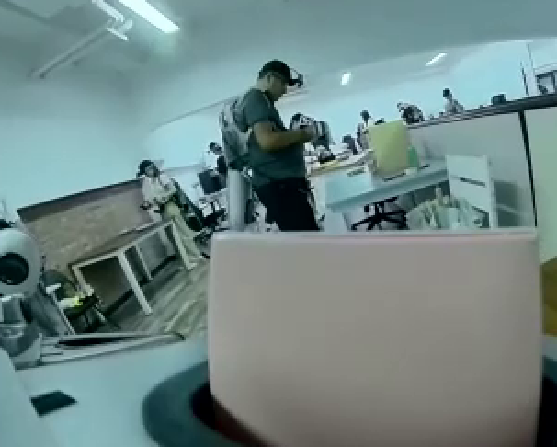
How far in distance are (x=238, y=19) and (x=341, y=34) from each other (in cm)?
156.1

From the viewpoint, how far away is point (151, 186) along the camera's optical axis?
159.54 inches

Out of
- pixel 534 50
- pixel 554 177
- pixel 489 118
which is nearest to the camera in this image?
pixel 554 177

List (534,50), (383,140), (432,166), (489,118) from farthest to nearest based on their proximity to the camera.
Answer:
(534,50) → (383,140) → (432,166) → (489,118)

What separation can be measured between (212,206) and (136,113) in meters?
2.080

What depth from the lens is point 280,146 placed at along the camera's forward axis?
153.3cm

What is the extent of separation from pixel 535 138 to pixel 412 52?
380.6cm

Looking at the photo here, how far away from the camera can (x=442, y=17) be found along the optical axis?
10.015 ft

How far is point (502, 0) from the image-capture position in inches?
102.19

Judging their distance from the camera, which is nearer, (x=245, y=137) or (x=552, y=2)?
(x=245, y=137)

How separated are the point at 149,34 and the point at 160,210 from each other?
2522mm

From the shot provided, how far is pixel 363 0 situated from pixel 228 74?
2.304m

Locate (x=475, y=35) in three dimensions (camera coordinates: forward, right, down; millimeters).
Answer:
(3052, 2902, -3048)

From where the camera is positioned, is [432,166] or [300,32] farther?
[300,32]

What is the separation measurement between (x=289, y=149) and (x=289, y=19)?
126.49 inches

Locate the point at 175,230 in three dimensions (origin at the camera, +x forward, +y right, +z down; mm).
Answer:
(4015, -1411, 110)

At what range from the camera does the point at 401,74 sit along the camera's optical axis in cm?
448.1

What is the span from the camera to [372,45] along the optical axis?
3.528 m

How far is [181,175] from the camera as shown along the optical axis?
5.226 m

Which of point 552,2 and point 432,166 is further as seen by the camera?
point 552,2

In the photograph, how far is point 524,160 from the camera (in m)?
0.744

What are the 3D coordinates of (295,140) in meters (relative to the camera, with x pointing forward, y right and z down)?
(1.541, 0.077, -0.459)

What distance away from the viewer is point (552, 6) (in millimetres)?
2301
